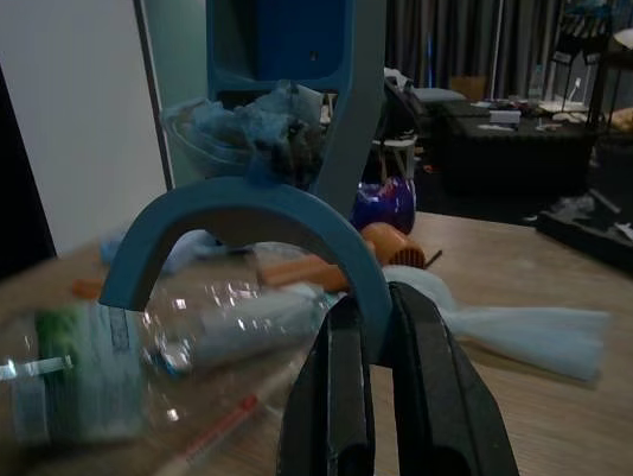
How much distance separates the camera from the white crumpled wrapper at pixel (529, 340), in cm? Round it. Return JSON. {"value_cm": 28}
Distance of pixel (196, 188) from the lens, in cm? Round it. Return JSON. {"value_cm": 11}
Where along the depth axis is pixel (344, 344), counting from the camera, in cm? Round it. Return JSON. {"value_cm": 8}
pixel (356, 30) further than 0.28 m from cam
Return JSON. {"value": false}
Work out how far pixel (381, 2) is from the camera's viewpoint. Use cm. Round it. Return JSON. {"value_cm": 13}
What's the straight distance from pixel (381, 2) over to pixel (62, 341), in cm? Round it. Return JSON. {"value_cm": 19}
